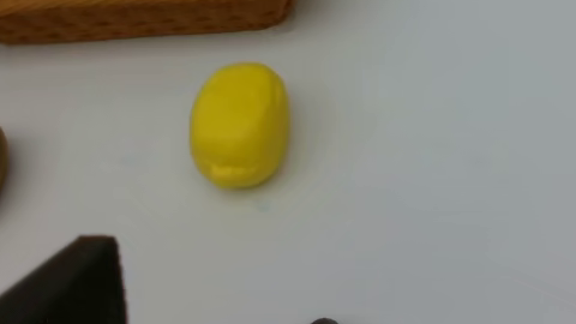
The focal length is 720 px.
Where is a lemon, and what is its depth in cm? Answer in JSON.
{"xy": [241, 125], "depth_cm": 41.9}
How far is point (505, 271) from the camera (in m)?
0.41
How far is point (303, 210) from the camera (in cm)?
44.2
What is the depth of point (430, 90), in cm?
50.0
